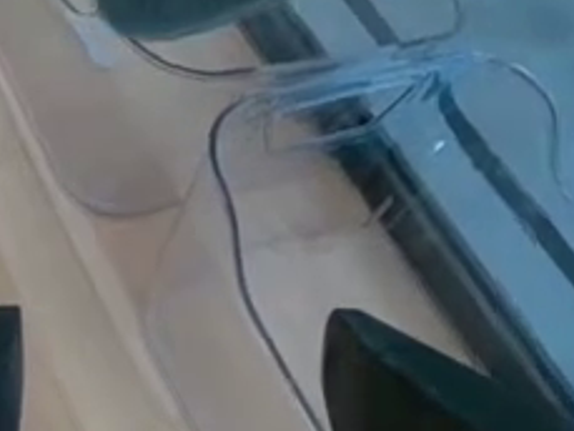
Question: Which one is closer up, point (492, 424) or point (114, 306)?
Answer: point (492, 424)

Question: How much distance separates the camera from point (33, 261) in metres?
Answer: 0.325

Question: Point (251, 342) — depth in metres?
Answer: 0.352

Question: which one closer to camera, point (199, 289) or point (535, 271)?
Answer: point (199, 289)

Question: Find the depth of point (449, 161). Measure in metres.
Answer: 0.436

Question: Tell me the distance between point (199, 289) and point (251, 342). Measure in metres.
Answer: 0.032

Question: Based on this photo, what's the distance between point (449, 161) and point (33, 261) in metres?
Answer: 0.218

